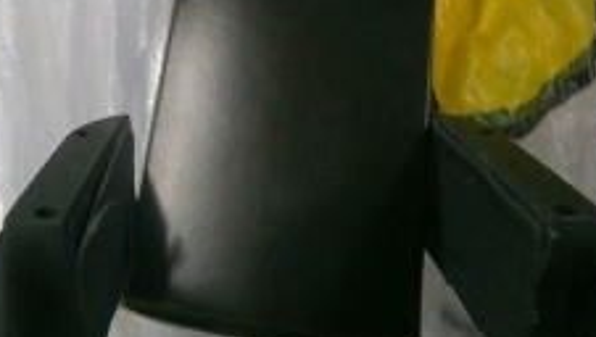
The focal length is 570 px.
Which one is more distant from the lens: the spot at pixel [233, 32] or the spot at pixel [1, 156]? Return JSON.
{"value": "spot at pixel [1, 156]"}
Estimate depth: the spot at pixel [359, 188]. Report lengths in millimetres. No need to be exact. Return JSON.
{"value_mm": 88}
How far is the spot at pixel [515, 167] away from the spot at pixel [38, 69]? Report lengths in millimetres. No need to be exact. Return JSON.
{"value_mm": 129}
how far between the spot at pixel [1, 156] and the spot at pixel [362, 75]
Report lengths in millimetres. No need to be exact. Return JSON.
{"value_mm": 108}
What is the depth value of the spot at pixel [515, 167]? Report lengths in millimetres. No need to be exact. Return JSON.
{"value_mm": 81}
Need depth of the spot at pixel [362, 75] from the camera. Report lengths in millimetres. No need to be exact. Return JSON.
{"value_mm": 92}
